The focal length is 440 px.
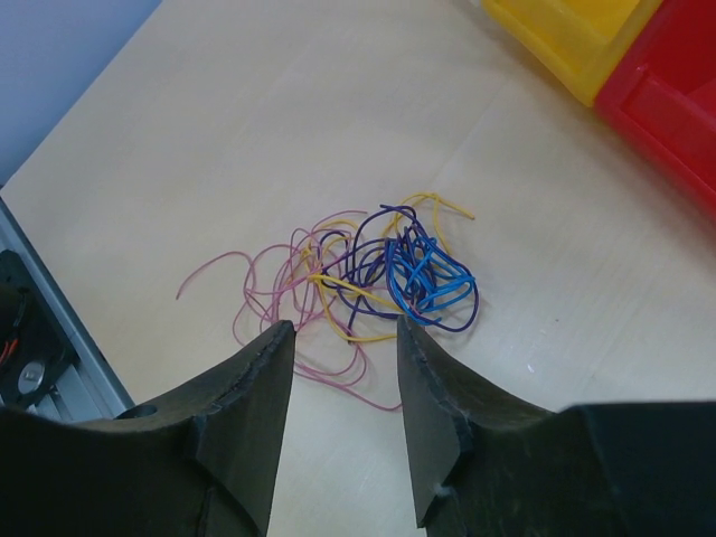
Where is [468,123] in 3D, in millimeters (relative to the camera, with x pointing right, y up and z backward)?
(73, 100, -298)

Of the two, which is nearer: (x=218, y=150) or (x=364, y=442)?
(x=364, y=442)

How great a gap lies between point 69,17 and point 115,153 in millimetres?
248

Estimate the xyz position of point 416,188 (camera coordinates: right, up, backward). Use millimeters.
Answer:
(38, 55, -294)

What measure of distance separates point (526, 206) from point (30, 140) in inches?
25.79

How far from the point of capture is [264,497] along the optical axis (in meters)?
0.10

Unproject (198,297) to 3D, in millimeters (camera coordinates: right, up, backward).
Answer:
(-122, -19, -334)

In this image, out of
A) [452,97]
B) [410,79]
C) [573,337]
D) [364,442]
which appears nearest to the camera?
[573,337]

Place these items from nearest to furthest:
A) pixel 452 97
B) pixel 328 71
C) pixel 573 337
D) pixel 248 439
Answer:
1. pixel 248 439
2. pixel 573 337
3. pixel 452 97
4. pixel 328 71

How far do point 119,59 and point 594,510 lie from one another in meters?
0.68

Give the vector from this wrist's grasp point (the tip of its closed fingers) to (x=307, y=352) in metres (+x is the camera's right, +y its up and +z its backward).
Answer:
(-0.028, -0.032, -0.128)

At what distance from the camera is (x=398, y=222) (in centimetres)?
28.9

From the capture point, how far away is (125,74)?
53.0 cm

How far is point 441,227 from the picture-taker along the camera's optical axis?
275 millimetres

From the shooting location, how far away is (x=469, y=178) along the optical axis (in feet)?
0.92

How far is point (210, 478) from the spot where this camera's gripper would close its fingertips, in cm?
8.7

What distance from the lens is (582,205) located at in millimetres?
245

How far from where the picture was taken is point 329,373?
0.873 feet

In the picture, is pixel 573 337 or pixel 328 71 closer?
pixel 573 337

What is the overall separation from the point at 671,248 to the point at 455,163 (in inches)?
5.17

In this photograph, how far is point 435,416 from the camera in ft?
0.24

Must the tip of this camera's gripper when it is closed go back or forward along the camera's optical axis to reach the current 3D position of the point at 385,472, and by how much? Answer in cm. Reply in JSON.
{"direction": "forward", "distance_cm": 8.1}

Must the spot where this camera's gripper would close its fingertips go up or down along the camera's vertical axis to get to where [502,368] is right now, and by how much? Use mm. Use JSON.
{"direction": "down", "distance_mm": 31}

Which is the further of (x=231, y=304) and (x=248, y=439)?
(x=231, y=304)

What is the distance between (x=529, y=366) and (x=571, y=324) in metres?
0.03

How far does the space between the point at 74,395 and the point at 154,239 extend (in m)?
0.14

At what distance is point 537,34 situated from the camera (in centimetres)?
25.8
